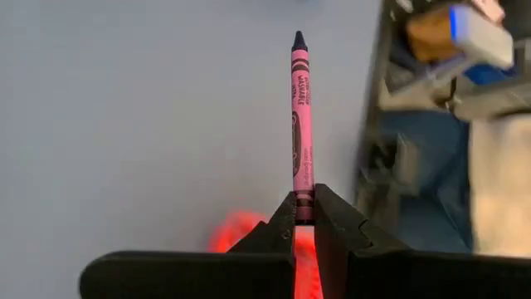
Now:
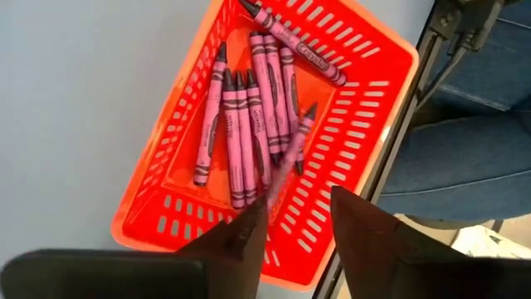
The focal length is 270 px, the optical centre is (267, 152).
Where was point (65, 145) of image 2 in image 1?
out of view
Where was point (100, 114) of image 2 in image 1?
out of view
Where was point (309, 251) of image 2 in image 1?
out of view
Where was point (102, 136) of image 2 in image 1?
out of view
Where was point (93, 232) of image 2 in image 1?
out of view
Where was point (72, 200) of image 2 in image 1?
out of view
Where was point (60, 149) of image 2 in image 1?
out of view
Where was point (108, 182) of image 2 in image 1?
out of view
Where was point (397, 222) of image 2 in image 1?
on the gripper
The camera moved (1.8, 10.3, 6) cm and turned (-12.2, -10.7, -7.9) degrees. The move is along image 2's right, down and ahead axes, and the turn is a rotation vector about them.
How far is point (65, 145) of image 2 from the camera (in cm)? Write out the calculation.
Same point in image 1: out of view, so can't triangulate
Depth by eye: about 15.5 cm
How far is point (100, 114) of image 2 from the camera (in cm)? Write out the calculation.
Same point in image 1: out of view, so can't triangulate
Depth by eye: about 15.8 cm
